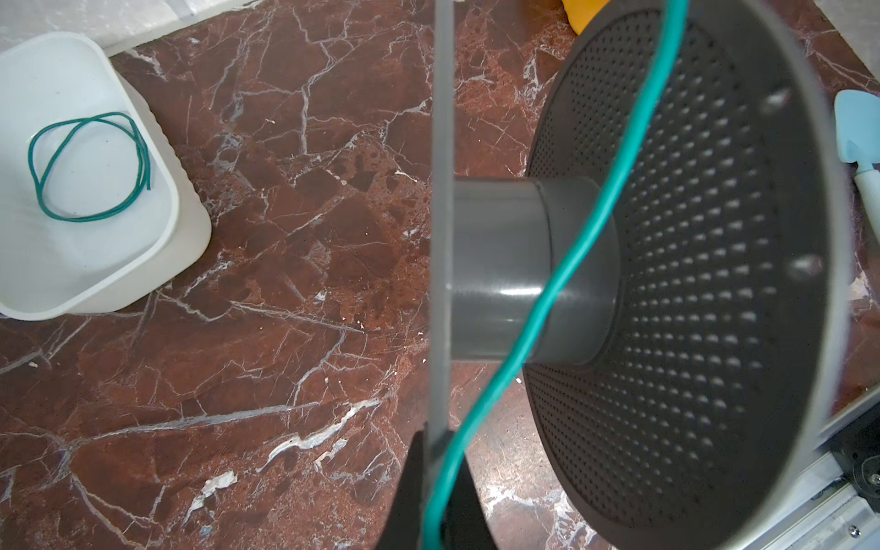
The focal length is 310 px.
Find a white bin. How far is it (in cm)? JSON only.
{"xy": [71, 268], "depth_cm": 31.1}
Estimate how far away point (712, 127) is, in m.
0.070
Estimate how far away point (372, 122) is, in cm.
36.1
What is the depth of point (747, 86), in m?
0.062
